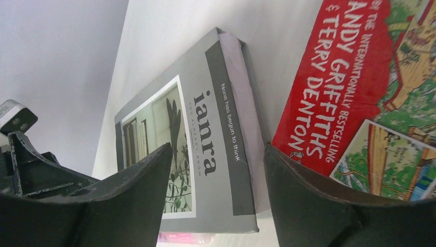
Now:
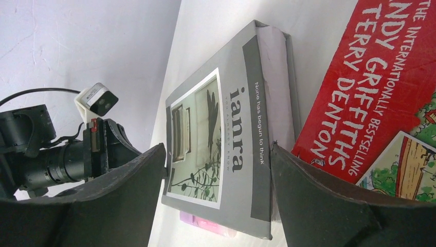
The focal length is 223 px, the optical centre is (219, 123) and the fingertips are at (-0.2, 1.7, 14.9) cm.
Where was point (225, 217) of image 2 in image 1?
[203, 223]
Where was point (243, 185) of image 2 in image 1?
[220, 186]
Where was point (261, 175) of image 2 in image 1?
[239, 171]
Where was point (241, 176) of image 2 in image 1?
[216, 178]
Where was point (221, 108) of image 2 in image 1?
[185, 114]
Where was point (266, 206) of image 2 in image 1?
[248, 200]
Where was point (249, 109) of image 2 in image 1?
[217, 110]
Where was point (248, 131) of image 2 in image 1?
[218, 132]
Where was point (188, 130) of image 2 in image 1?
[145, 143]
